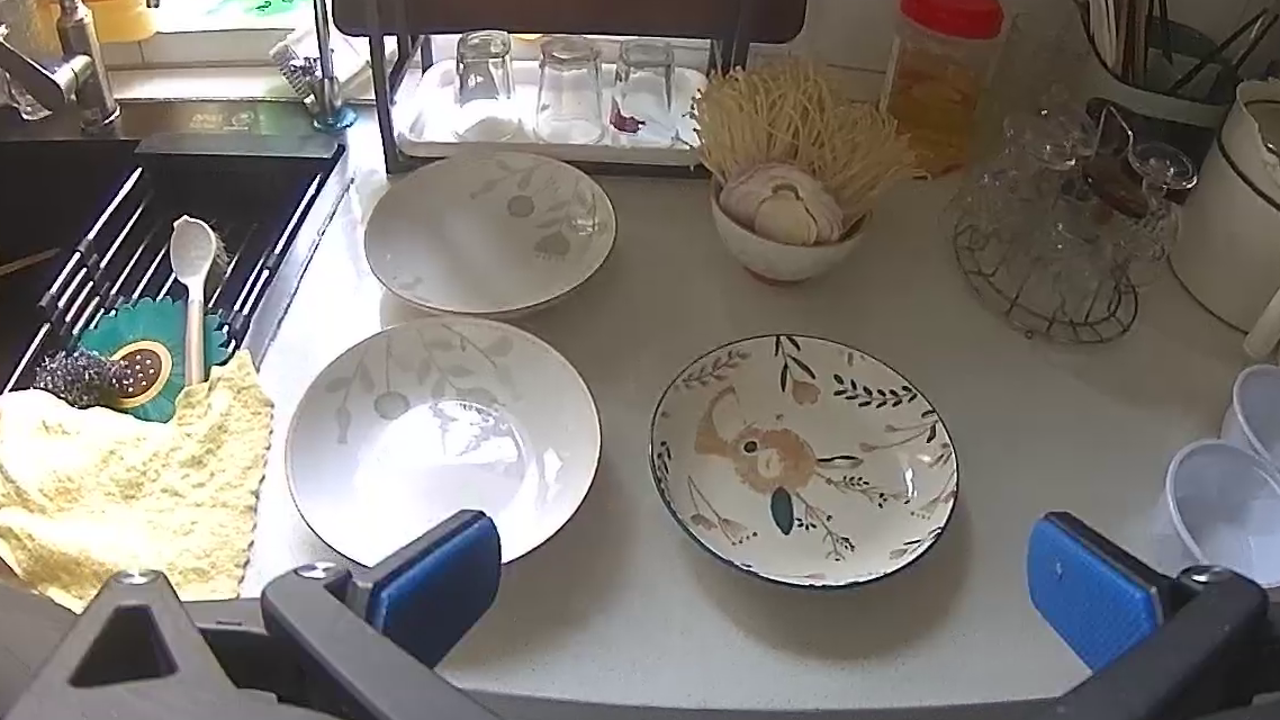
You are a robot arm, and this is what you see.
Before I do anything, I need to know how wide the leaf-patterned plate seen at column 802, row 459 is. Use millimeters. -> around 183 mm
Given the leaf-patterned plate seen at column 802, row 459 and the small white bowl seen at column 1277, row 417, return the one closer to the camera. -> the leaf-patterned plate
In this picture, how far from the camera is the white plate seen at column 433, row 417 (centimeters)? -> around 48.8 cm
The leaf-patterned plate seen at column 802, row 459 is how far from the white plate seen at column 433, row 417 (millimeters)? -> around 228 mm
